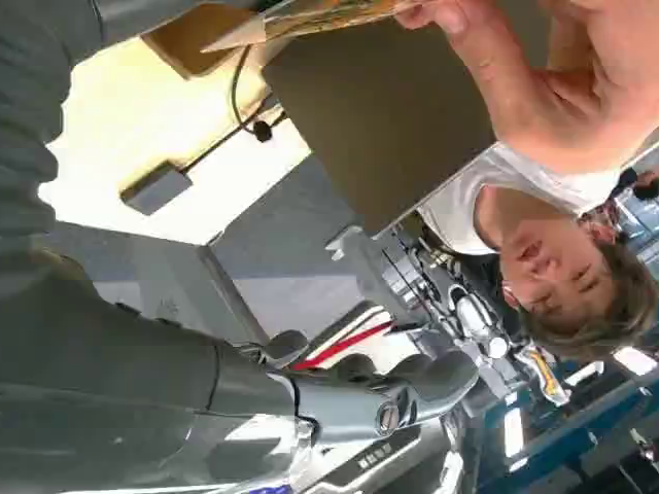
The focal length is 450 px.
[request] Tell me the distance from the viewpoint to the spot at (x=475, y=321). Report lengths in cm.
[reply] about 196.8 centimeters
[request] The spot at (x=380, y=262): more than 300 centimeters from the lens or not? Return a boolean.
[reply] true
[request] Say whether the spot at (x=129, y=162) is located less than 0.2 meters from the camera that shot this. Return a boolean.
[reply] false
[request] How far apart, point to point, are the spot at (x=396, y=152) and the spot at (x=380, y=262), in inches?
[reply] about 154.5 inches
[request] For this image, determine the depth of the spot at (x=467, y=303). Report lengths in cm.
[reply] about 198.4 centimeters
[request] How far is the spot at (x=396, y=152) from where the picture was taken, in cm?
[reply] about 34.3 centimeters
